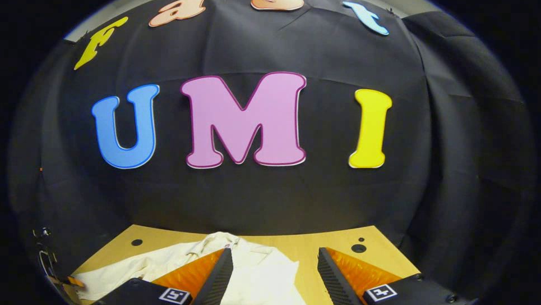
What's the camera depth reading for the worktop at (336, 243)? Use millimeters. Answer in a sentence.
Seen from the camera, the worktop at (336, 243) lies at a depth of 544 mm.

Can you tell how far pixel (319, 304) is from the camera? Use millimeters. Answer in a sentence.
The distance from the camera to pixel (319, 304) comes out to 265 mm.

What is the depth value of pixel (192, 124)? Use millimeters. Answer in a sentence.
Along the camera's viewing axis, pixel (192, 124) is 485 mm out.

